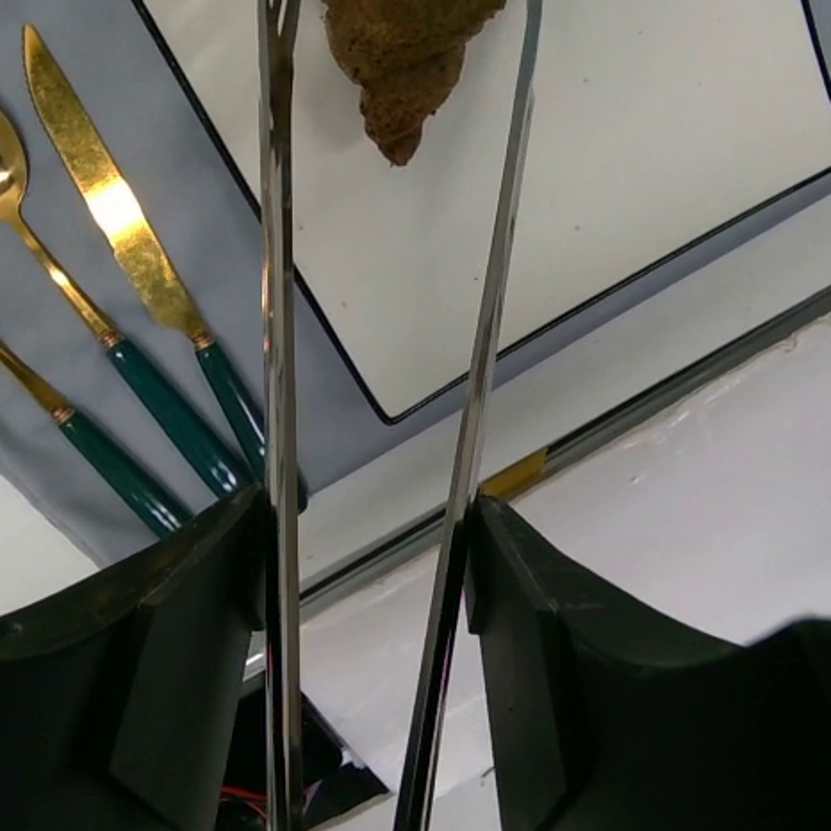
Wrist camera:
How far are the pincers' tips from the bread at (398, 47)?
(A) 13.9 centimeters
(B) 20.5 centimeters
A
